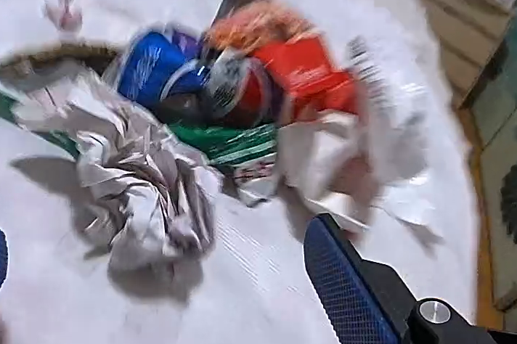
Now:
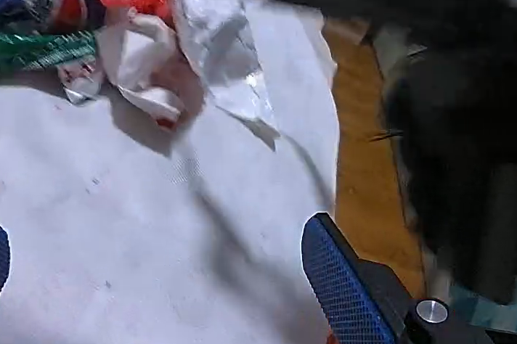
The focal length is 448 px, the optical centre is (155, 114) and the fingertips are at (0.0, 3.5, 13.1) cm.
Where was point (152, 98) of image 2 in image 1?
[333, 204]
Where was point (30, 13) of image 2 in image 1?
[205, 97]
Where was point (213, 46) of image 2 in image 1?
[395, 145]
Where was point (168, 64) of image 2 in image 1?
[348, 164]
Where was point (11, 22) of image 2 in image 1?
[181, 104]
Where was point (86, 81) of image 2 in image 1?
[262, 181]
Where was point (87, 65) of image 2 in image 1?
[266, 164]
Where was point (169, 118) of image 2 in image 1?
[351, 231]
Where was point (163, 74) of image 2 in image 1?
[344, 177]
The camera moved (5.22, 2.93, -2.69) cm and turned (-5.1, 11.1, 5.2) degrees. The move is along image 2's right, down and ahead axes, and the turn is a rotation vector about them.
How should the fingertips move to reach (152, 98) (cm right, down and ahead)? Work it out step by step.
Match in image 1: (333, 204)
Lens distortion: too large to triangulate
Depth: about 24.8 cm
Right of the camera = (x - centre x) * depth / focal length = (152 - 155) * 24.8 / 448 = -0.2 cm
Down from the camera = (y - centre y) * depth / focal length = (98 - 114) * 24.8 / 448 = -0.9 cm
From the fingertips = (right, down, depth) - fingertips = (-0.2, -0.9, 24.8) - (0.0, 3.5, 13.1) = (-0.2, -4.4, 11.7) cm
Between the fingers? no
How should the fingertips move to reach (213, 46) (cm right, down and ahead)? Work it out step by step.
Match in image 1: (395, 145)
Lens distortion: too large to triangulate
Depth: about 27.4 cm
Right of the camera = (x - centre x) * depth / focal length = (213 - 155) * 27.4 / 448 = 3.5 cm
Down from the camera = (y - centre y) * depth / focal length = (46 - 114) * 27.4 / 448 = -4.2 cm
From the fingertips = (right, down, depth) - fingertips = (3.5, -4.2, 27.4) - (0.0, 3.5, 13.1) = (3.5, -7.7, 14.3) cm
Between the fingers? no
